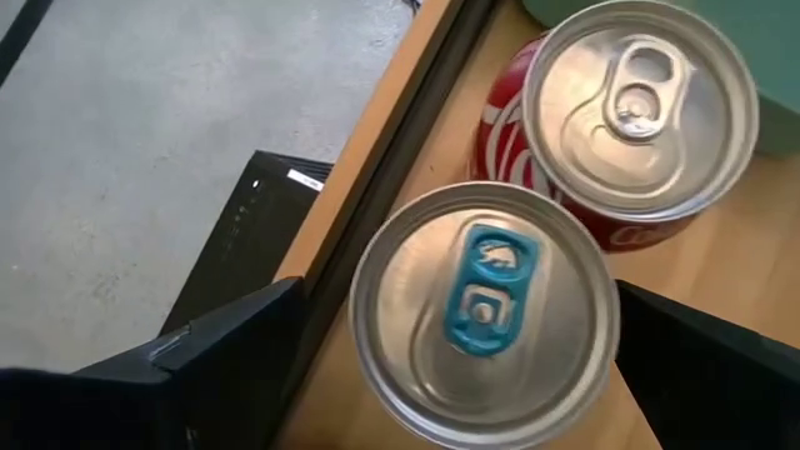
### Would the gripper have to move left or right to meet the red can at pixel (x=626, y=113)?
Hmm, right.

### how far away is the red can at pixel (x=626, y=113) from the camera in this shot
0.093 meters, roughly.

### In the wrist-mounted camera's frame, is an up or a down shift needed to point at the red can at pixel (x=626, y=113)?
Nudge it up.

